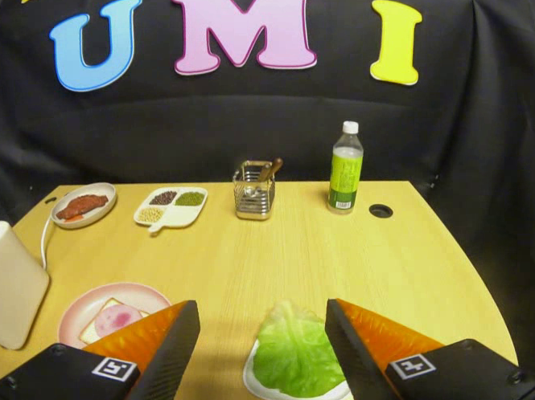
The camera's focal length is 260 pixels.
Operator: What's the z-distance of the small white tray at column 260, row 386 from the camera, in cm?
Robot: 22.0
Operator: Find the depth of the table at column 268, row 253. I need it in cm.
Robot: 46.0
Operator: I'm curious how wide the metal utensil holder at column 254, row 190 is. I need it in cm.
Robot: 8.5
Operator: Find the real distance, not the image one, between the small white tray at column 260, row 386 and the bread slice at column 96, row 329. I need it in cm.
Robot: 23.8
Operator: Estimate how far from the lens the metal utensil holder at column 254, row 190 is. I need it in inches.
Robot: 20.7
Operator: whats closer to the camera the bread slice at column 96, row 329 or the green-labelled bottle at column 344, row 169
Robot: bread slice
